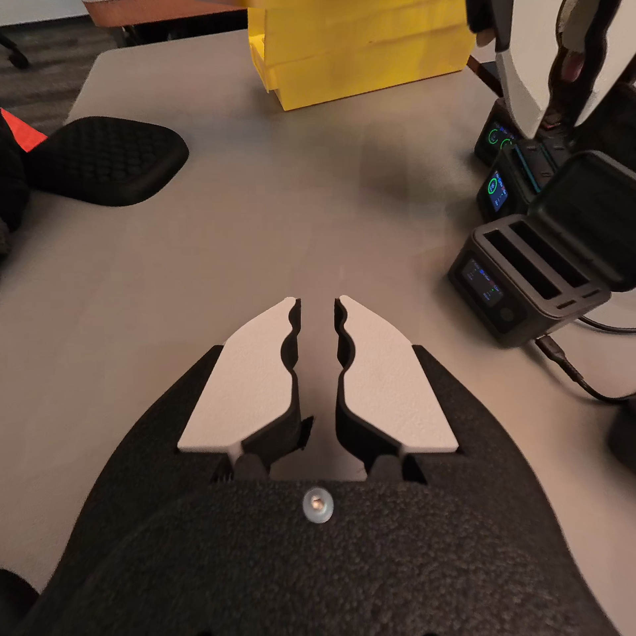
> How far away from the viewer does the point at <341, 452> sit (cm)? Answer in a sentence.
The depth is 16.6 centimeters.
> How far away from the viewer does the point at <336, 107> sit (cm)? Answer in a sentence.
The depth is 35.5 centimeters.
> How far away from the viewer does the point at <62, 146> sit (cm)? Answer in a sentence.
The depth is 31.1 centimeters.
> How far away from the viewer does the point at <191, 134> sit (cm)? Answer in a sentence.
The depth is 34.4 centimeters.
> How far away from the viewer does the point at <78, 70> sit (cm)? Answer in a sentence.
The depth is 214.7 centimeters.
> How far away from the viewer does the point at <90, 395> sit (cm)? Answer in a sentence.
The depth is 19.2 centimeters.
